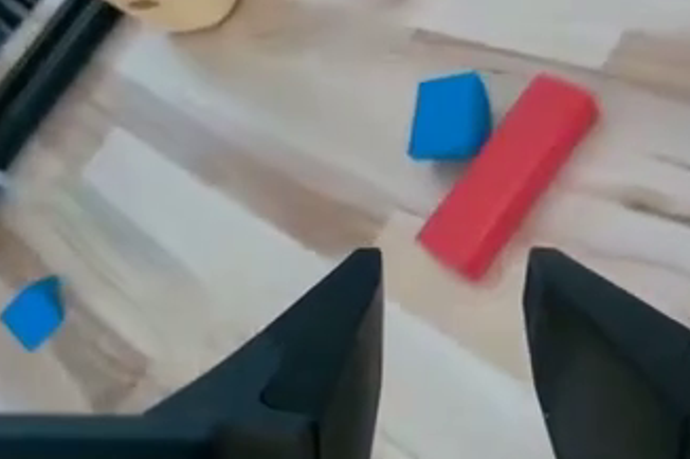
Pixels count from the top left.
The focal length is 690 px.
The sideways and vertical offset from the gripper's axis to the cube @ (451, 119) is 1.5 centimeters to the right and 3.2 centimeters down.
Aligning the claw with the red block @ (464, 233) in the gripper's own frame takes 1.8 centimeters to the right and 6.8 centimeters down.
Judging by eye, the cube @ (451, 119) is 30.3 centimeters from the camera.
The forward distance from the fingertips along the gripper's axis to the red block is 15.5 centimeters.
